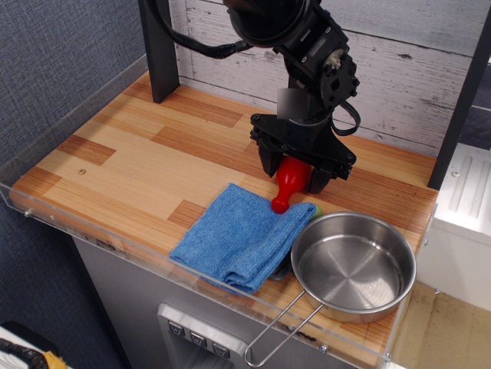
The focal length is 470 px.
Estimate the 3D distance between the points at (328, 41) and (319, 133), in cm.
12.1
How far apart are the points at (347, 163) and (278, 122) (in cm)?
7.3
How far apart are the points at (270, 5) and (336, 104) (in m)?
0.144
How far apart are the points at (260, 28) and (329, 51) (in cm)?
7.2
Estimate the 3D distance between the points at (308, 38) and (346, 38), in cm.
3.5
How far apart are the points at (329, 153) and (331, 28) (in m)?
0.142
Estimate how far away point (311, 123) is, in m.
0.372
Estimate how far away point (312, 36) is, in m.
0.290
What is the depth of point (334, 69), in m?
0.321
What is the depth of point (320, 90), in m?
0.346
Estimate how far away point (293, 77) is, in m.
0.353
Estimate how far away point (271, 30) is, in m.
0.249
